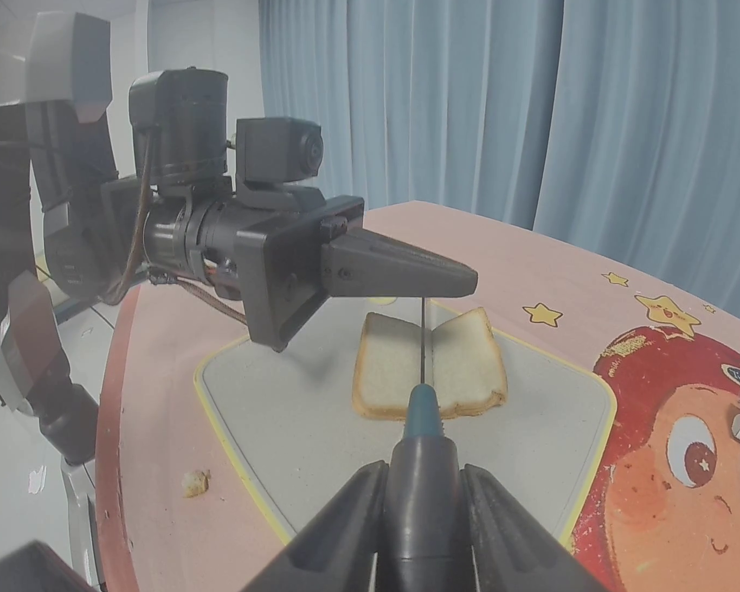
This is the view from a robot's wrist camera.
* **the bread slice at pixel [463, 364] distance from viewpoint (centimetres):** 16.8
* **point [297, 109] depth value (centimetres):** 203.7
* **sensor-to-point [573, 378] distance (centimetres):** 15.3
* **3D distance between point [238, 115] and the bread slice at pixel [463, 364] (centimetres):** 344.5
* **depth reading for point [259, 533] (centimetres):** 10.6
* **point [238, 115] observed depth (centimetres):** 262.4
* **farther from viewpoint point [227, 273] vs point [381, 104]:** point [381, 104]
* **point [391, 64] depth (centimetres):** 112.9
